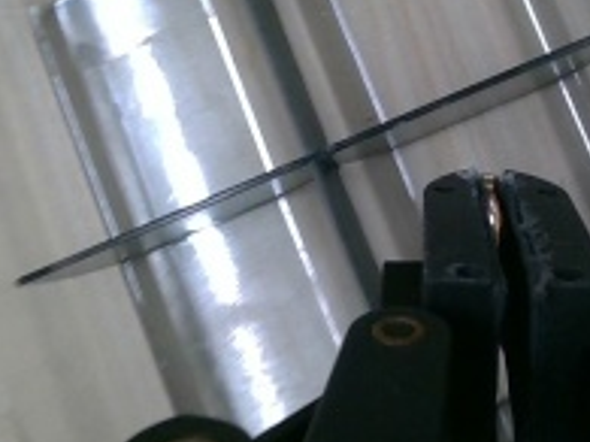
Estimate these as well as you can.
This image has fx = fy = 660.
Question: So how far away from us is the crossed dividers at pixel (313, 168) in this picture (centimeters)? Format: JSON
Answer: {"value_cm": 13.7}

Question: depth from camera for the spot at (49, 240)
Give it in centimeters. Format: JSON
Answer: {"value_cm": 16.3}

Question: What's the spatial distance between the crossed dividers at pixel (313, 168) and the spot at (213, 261) (centimeters)? Format: JSON
Answer: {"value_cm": 3.2}

Question: Nearer to camera: the spot at (146, 195), or the spot at (579, 373)? Format: JSON
Answer: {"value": "spot at (579, 373)"}

Question: Please report the distance between the lens and the spot at (537, 107). Give it in centimeters. Format: JSON
Answer: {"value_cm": 13.0}

Question: Camera-to-spot at (582, 243) range (centimeters)? Format: JSON
Answer: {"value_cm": 7.7}

Question: What is the Euclidean distance between the spot at (579, 373) and the spot at (582, 243) (centimeters)? Format: JSON
Answer: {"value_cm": 1.6}

